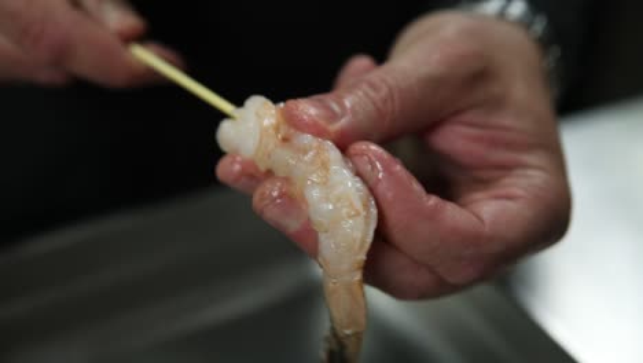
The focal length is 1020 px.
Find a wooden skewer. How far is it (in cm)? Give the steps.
Location: (182, 79)
Opposite edges: (129, 46), (235, 116)
Size in pixels = sqrt((235 - 129)**2 + (116 - 46)**2) = 127 px
Actual size ~ 5.2 cm
Depth = focal length * actual size / size in pixels = 1020 * 5.2 / 127 = 41.8 cm
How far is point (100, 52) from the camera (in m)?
0.480
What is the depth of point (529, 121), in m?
0.426
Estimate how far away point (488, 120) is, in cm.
42.4
